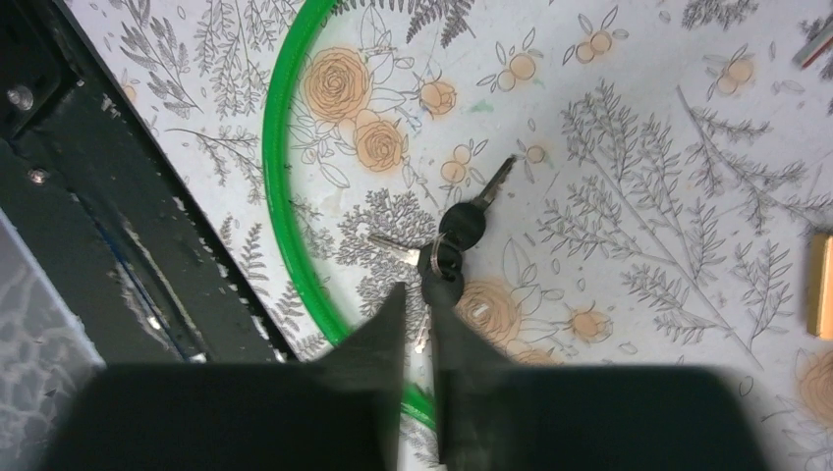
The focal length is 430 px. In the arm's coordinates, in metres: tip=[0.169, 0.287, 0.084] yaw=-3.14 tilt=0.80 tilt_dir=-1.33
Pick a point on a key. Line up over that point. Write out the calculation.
Key: pixel (464, 218)
Going straight down, the gripper lands at: (453, 262)
Gap right in the image ≈ 0.005 m
Gap up in the image ≈ 0.022 m
Image right, in the arm's axes = (cos(yaw), sin(yaw)) = (cos(-3.14), sin(-3.14)) = (-1.000, -0.002)
Image up, in the arm's axes = (-sin(yaw), cos(yaw)) = (0.002, -1.000)
Move = gap right * image right + gap up * image up = 0.005 * (-1.000, -0.002) + 0.022 * (0.002, -1.000) = (-0.005, -0.022) m
New position = tip + move = (0.169, 0.287) + (-0.005, -0.022) = (0.164, 0.265) m
Distance to move = sqrt((-0.005)^2 + (-0.022)^2) = 0.023 m
Lined up before the move (within 0.02 m)? 0.023 >= 0.02, so no
